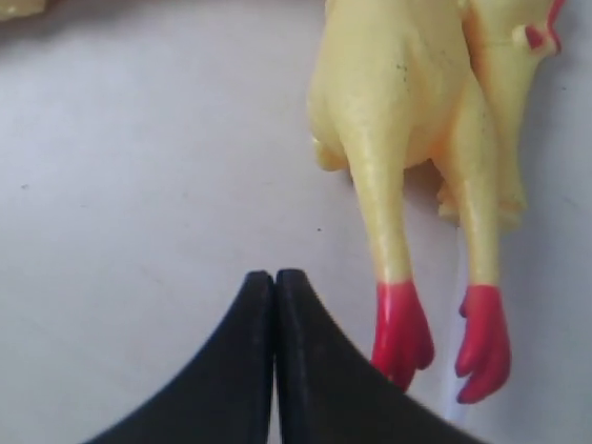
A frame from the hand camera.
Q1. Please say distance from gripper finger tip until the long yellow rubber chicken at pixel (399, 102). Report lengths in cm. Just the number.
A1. 11.9

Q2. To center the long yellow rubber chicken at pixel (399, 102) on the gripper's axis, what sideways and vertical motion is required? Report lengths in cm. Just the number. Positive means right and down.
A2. (5.2, -2.4)

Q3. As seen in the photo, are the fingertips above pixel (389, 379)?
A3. yes

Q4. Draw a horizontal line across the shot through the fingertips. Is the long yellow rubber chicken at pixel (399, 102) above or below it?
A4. above

